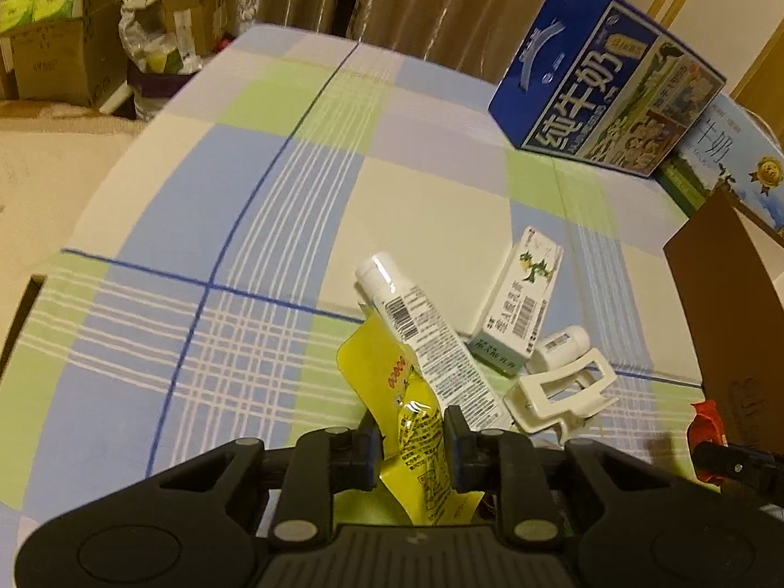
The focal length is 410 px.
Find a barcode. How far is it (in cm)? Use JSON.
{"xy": [397, 310], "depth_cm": 25.0}
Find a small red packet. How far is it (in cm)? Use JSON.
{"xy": [706, 427], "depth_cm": 21.8}
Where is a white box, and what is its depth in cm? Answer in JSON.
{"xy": [507, 330], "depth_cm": 26.3}
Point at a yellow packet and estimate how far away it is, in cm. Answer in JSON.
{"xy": [376, 365], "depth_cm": 14.1}
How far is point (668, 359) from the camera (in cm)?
34.7
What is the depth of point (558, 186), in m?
0.440
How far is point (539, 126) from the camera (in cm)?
42.4
